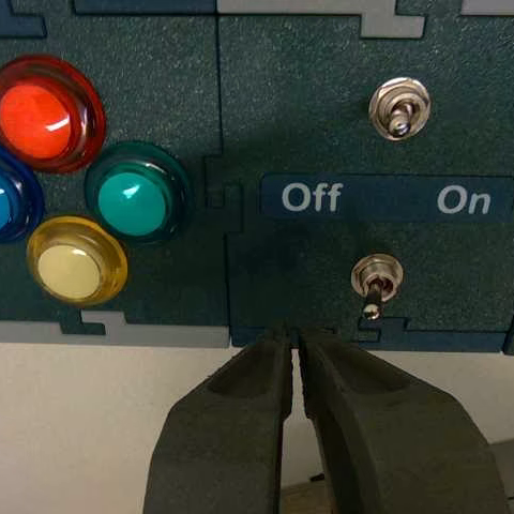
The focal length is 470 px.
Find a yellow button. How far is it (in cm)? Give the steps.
Pixel: (70, 271)
Edges: (39, 227), (114, 296)
Span in the image = √((114 − 39)² + (296 − 227)²) = 102 px
Real span ≈ 3.2 cm
Distance = focal length × real span ÷ span in the image = 470 × 3.2 ÷ 102 = 14.7 cm
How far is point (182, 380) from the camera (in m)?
0.296
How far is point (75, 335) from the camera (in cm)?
17.1
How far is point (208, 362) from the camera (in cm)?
28.7
